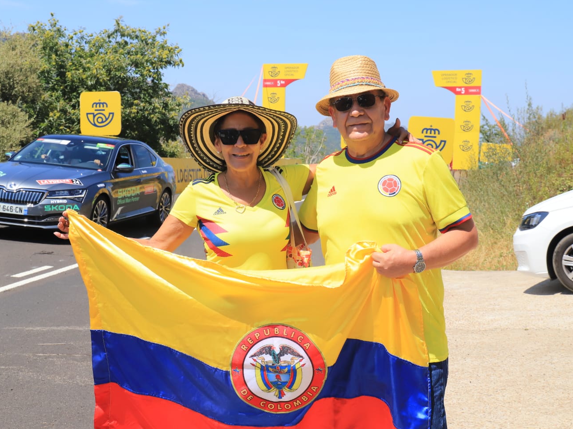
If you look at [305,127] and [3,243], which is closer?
[3,243]

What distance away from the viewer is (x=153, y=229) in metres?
14.9

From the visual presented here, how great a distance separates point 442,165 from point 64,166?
35.6ft

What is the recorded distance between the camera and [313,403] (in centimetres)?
287

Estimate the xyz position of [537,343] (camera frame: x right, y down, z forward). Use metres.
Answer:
(2.32, 1.19, 6.28)

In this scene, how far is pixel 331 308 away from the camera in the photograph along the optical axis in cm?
285

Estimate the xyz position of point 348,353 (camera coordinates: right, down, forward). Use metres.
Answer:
(0.26, 0.59, 2.89)

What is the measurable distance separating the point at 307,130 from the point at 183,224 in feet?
154

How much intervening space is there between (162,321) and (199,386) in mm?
335

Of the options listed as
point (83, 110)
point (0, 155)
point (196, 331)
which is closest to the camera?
point (196, 331)

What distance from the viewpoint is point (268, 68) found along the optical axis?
26.5 m

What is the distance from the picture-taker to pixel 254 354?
112 inches

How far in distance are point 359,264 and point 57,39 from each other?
30.6 m

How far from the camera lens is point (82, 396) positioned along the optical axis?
15.7 ft

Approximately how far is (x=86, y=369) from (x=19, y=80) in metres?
22.1

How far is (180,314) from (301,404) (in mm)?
658

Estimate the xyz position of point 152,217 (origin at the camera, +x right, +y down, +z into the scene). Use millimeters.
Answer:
(-3060, 71, 15458)

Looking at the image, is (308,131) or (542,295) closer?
(542,295)

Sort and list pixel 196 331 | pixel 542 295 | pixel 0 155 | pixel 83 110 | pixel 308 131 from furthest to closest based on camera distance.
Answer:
pixel 308 131
pixel 83 110
pixel 0 155
pixel 542 295
pixel 196 331

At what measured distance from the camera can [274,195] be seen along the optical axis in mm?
3239

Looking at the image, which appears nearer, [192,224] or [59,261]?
[192,224]

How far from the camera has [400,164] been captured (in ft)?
9.20

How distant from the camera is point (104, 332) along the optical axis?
316 cm
